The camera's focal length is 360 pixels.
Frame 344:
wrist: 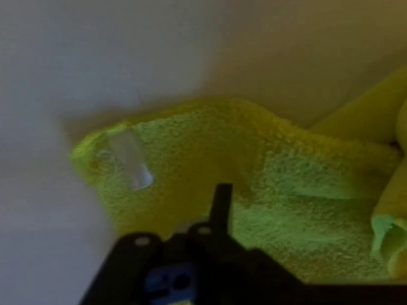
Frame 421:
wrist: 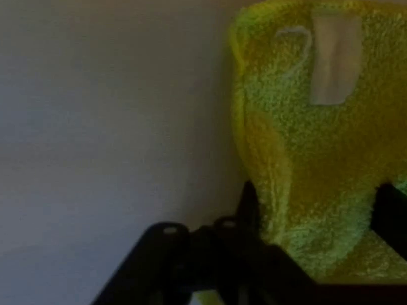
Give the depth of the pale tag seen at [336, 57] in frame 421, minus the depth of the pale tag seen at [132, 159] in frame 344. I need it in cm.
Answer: -7 cm
